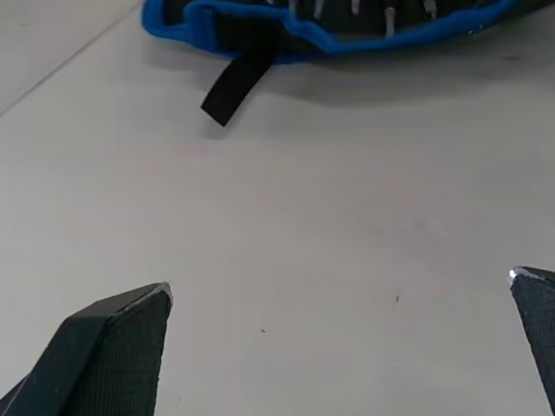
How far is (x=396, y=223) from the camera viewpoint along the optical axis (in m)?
0.19

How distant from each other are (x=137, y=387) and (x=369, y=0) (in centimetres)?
25.0

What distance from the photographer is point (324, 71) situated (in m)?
0.25

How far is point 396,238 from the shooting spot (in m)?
0.18

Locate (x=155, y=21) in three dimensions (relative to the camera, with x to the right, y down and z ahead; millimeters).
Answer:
(-65, -100, 280)

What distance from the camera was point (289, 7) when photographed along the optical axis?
0.28m

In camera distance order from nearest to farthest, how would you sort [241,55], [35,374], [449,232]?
1. [35,374]
2. [449,232]
3. [241,55]

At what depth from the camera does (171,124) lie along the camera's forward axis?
237 millimetres

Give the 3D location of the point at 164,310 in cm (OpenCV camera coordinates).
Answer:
(-2.2, 2.0, 9.7)

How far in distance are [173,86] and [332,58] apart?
81 millimetres

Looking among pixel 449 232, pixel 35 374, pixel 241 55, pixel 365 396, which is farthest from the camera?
pixel 241 55

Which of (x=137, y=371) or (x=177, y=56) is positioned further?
(x=177, y=56)

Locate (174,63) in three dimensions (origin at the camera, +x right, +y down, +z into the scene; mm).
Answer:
(-53, -75, 271)

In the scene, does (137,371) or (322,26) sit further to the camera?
(322,26)

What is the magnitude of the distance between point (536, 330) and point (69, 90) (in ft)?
0.82

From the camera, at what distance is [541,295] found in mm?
88

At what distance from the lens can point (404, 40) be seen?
0.25 m

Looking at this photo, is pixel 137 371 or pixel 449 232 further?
pixel 449 232

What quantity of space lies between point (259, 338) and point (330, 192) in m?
0.07

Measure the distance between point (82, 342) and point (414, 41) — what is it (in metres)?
0.23

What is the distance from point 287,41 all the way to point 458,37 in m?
0.09

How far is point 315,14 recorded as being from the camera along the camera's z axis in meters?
0.27

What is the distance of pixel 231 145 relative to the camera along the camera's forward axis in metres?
0.22
